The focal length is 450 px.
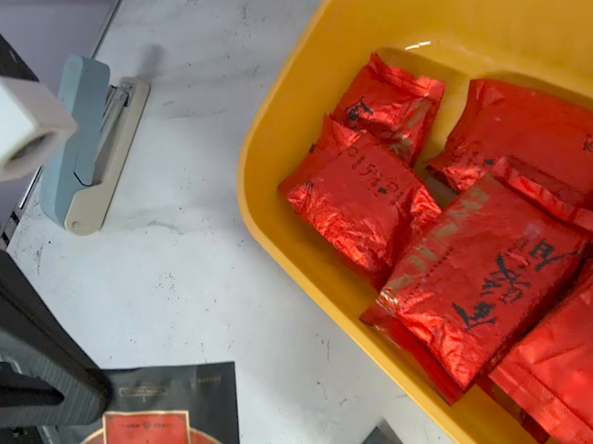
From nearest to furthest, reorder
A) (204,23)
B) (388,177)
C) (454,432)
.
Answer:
(454,432) < (388,177) < (204,23)

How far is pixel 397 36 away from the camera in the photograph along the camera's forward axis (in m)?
0.276

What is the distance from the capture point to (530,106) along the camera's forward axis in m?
0.221

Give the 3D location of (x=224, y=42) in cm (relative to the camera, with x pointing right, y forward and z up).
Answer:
(-6.1, 40.5, 14.4)

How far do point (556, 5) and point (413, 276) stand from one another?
123 mm

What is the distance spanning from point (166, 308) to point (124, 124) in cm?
18.0

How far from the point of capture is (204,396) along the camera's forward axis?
7.40 inches

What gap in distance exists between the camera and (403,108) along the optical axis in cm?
25.8

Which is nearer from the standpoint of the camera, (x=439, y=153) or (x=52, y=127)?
(x=52, y=127)

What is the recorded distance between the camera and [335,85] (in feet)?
0.902

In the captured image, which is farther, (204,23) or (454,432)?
(204,23)

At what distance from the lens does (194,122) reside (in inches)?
15.97

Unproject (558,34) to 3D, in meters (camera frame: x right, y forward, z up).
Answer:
(0.119, 0.206, 0.079)

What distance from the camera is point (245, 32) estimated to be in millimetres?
392

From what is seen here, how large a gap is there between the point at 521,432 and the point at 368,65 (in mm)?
202

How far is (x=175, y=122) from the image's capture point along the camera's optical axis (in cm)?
42.0

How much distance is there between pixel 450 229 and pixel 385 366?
0.065 m

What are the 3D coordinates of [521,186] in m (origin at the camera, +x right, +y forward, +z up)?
(0.101, 0.202, 0.015)

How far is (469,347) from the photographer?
17.9cm

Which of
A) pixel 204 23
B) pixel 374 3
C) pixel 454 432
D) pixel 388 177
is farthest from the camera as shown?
pixel 204 23

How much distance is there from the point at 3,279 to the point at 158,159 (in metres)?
0.243

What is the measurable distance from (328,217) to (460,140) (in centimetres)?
7.8
